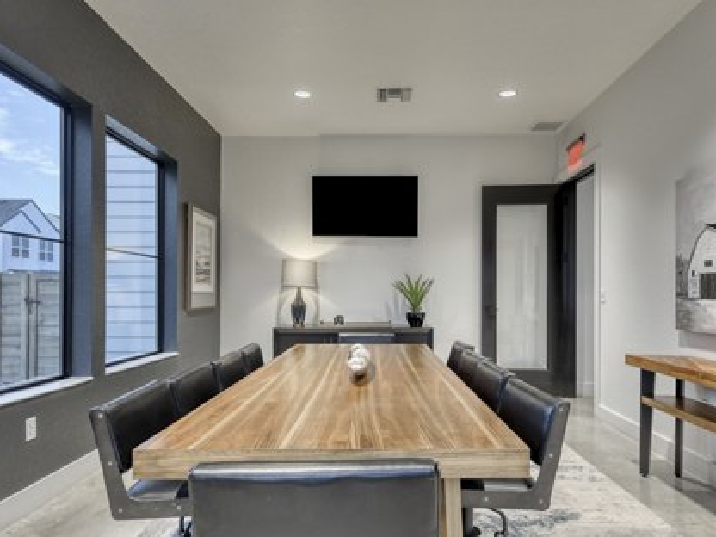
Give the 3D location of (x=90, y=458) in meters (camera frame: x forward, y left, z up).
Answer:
(3.18, 1.67, -1.20)

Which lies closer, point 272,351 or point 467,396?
point 467,396

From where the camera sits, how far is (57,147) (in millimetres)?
3219

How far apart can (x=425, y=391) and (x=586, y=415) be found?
328 centimetres

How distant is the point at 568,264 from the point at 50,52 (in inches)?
183

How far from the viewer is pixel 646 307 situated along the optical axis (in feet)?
11.2

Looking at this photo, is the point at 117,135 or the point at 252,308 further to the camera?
the point at 252,308

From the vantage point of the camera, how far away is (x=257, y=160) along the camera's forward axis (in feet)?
18.7

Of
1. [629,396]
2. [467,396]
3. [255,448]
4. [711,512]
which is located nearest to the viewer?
[255,448]

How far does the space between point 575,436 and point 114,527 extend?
3.18 meters

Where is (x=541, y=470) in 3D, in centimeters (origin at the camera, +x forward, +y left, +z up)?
(143, -56, -62)

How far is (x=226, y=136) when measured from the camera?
5.74 meters

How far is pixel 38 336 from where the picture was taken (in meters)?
3.04

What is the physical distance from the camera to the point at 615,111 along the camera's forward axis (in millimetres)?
3985

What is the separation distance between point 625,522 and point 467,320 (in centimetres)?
316

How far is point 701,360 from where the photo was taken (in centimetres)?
266

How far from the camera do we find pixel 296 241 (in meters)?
5.64

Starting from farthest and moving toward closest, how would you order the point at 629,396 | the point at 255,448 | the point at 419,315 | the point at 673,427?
the point at 419,315
the point at 629,396
the point at 673,427
the point at 255,448

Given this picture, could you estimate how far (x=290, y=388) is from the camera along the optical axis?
190 centimetres

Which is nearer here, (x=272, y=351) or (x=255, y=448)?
(x=255, y=448)

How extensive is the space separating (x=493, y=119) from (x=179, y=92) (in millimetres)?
2950

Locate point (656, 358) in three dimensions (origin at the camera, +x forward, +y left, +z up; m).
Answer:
(2.73, -1.75, -0.53)

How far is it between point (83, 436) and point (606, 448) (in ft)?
11.6
